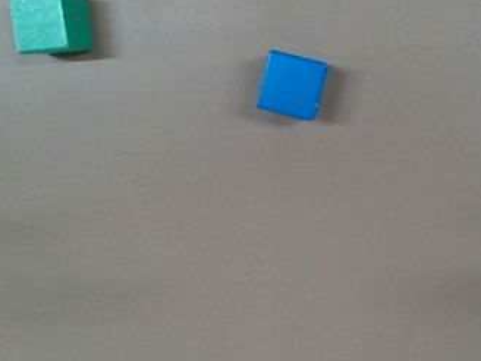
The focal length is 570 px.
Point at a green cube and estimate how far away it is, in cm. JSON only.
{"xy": [50, 18], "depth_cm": 48.8}
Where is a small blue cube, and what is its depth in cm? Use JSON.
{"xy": [291, 87], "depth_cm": 47.6}
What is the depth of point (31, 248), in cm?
59.7
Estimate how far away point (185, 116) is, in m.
0.544
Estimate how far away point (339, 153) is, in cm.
53.5
